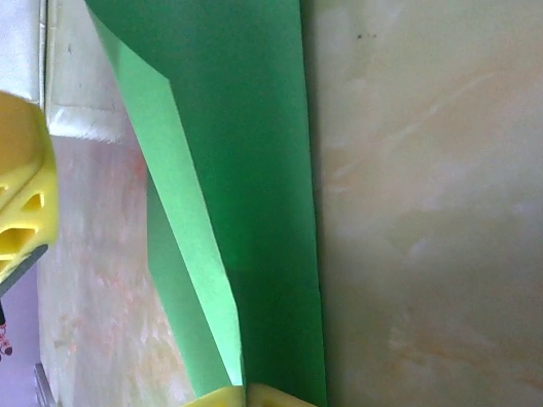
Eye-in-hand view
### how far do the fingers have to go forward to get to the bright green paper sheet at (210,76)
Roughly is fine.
About 3 centimeters along the axis.

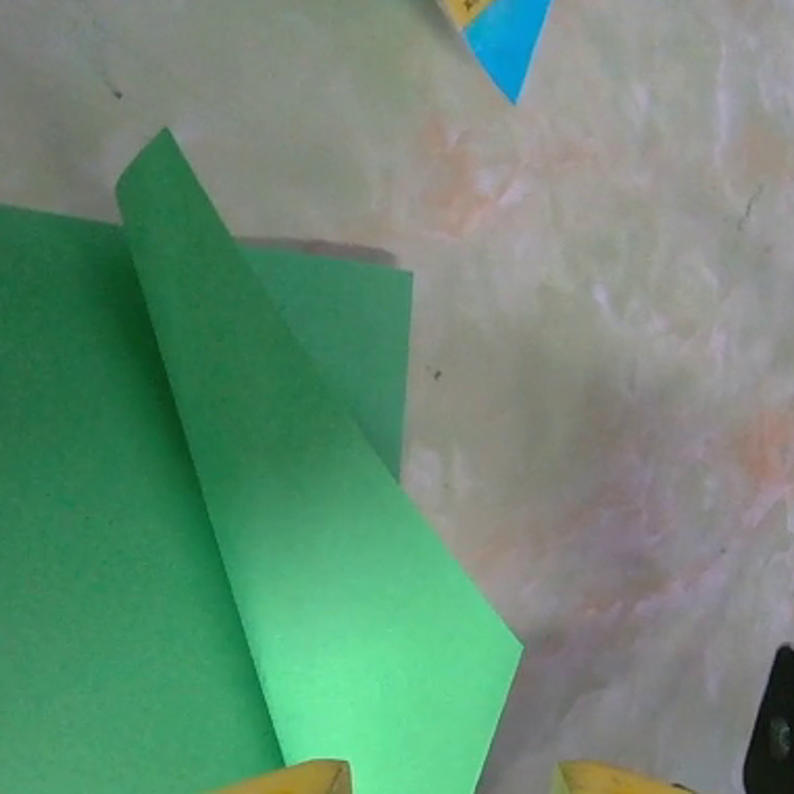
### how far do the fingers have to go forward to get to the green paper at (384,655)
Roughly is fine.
About 5 centimeters along the axis.

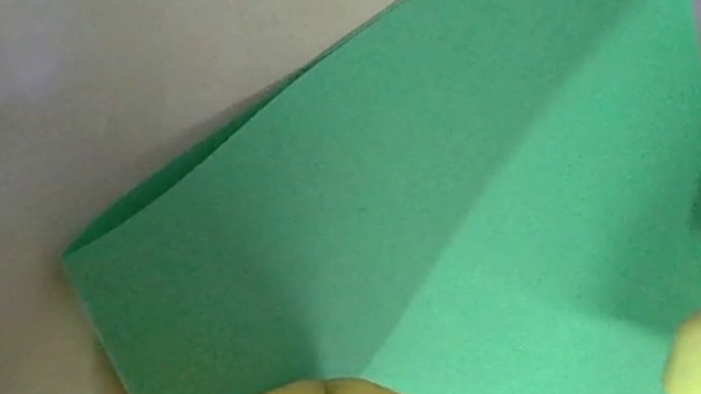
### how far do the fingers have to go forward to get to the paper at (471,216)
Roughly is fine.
About 2 centimeters along the axis.

